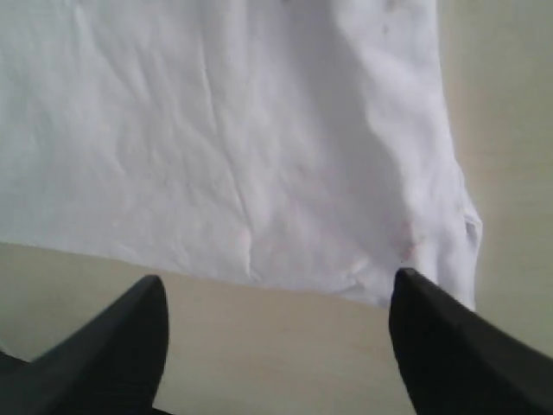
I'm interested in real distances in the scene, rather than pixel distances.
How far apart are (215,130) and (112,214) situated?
0.403 ft

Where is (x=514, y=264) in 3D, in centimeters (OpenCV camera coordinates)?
(10.4, 3.3, 18.7)

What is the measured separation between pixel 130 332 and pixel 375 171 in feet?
0.442

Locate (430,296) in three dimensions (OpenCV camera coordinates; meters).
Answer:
(0.036, 0.025, 0.099)

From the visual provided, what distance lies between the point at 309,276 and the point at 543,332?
4.43 inches

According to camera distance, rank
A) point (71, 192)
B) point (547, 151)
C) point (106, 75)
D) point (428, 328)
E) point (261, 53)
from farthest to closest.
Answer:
1. point (71, 192)
2. point (106, 75)
3. point (261, 53)
4. point (547, 151)
5. point (428, 328)

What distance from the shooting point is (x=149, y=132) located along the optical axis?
260mm

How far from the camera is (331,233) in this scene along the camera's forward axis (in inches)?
8.71

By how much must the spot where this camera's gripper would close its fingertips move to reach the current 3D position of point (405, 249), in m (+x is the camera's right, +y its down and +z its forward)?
(0.058, -0.007, 0.075)

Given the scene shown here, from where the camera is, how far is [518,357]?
7.5cm

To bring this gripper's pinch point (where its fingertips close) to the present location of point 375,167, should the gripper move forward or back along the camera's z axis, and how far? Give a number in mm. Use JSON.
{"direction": "forward", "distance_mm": 75}

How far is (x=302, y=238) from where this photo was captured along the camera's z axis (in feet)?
0.762

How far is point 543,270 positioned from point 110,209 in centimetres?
26.4

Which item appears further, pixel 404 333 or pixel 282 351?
pixel 282 351

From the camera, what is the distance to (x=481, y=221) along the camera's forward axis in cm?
18.6

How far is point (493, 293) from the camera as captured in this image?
0.196 metres

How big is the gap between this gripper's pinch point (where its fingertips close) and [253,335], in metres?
0.178

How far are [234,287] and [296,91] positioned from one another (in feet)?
0.451

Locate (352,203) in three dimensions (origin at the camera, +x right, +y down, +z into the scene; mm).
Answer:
(38, 7, 208)

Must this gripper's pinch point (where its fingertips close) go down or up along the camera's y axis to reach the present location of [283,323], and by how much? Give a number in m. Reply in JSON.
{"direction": "down", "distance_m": 0.050}

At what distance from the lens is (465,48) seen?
0.164 metres

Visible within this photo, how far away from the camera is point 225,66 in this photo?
0.216 m

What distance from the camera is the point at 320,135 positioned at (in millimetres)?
204

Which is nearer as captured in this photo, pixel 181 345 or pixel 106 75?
pixel 106 75

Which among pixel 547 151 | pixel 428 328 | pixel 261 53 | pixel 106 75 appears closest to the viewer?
pixel 428 328

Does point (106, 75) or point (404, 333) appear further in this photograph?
point (106, 75)

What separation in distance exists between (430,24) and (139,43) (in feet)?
0.505
